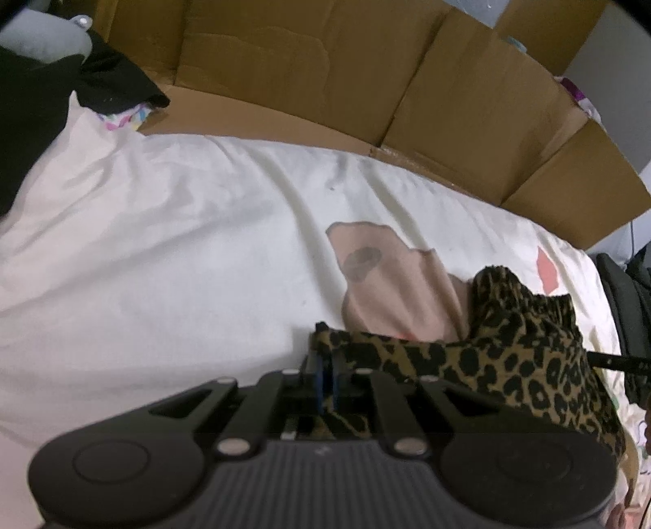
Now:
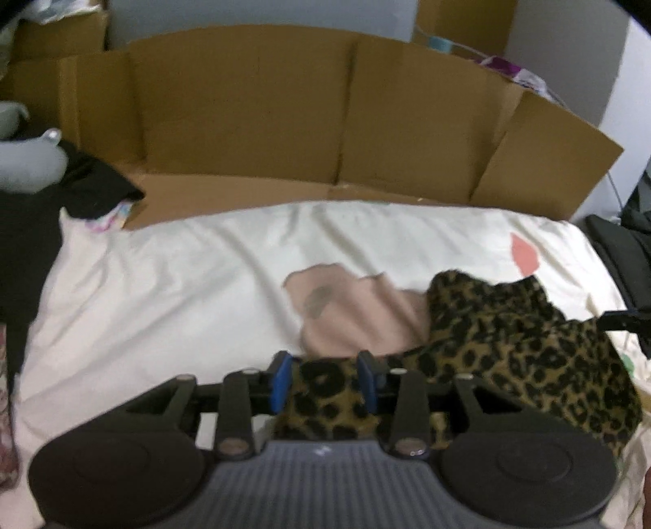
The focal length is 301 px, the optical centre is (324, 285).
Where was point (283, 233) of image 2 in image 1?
[329, 178]
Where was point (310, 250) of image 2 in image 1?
[357, 204]
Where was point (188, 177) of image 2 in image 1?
[219, 98]
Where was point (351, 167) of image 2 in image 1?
[399, 134]
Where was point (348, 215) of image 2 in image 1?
[396, 180]
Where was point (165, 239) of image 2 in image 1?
[188, 151]
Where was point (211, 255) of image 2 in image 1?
[243, 180]
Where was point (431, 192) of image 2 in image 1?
[469, 184]
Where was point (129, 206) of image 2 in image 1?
[148, 111]
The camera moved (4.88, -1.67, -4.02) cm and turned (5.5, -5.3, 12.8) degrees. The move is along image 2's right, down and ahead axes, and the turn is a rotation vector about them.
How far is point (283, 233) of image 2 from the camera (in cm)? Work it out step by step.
Match in image 1: (329, 178)
Lens distortion: small
With the camera's turn undone = (329, 178) rotated by (-5.5, 5.3, -12.8) degrees = (336, 208)
Shift in x = 336 - 283 = 53 px
Pixels from centre = 336 - 324 = 12 px
Depth = (focal length * move right - pixels from centre * move ahead) / shift = (301 * 4.88 - 12 * (-4.02)) / 53 = (1468.88 - (-48.24)) / 53 = 1517.12 / 53 = 28.6 cm
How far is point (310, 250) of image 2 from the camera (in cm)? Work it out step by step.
Match in image 1: (357, 204)
Lens distortion: small
With the camera's turn undone = (357, 204) rotated by (-5.5, 5.3, -12.8) degrees = (369, 225)
Shift in x = 369 - 310 = 59 px
Pixels from centre = 369 - 324 = 45 px
Depth = (focal length * move right - pixels from centre * move ahead) / shift = (301 * 4.88 - 45 * (-4.02)) / 59 = (1468.88 - (-180.9)) / 59 = 1649.78 / 59 = 28.0 cm
